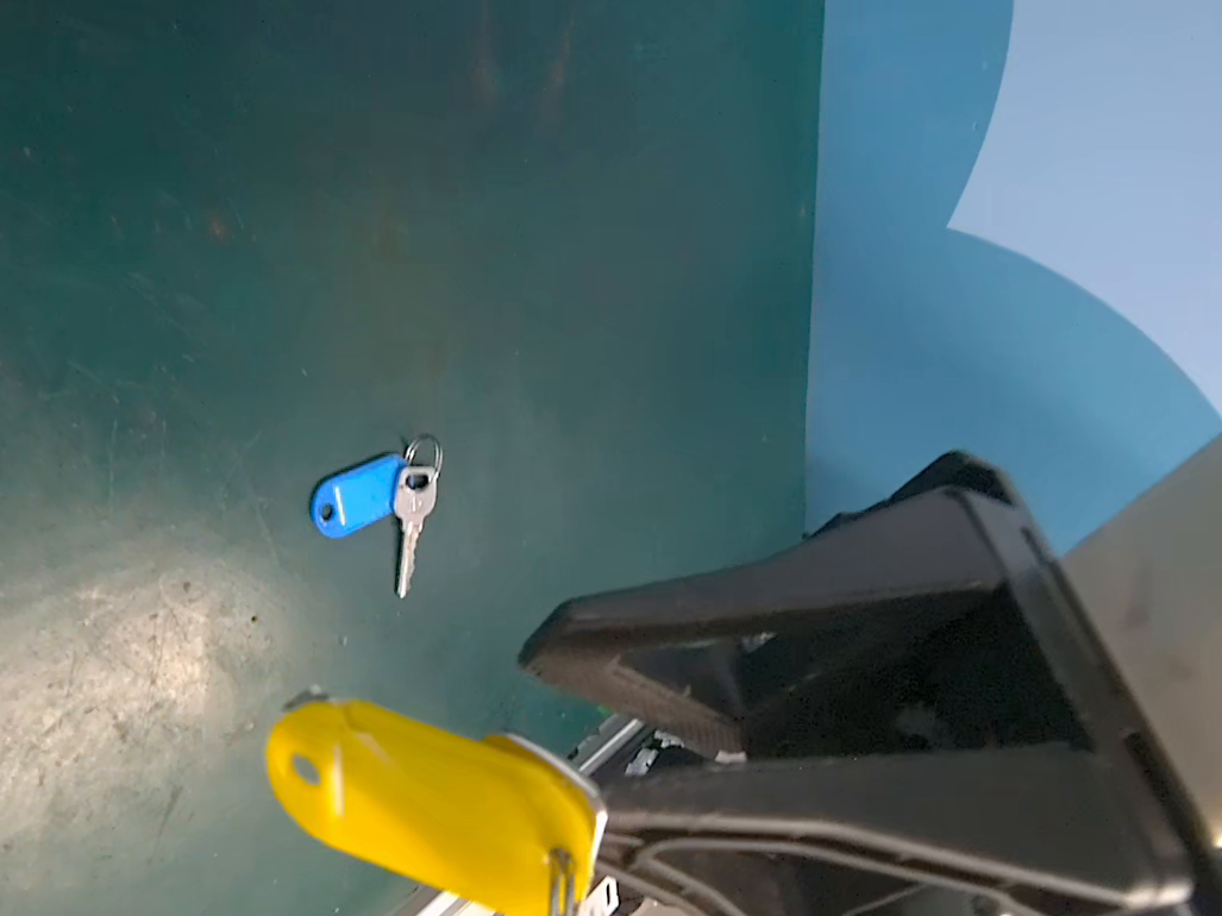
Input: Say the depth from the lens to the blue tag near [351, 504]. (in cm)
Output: Roughly 31.2 cm.
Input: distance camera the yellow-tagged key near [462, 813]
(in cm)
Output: Roughly 11.0 cm.
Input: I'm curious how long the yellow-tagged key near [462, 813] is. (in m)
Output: Roughly 0.047 m.
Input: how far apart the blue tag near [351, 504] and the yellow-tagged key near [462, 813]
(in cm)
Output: Roughly 21.8 cm.
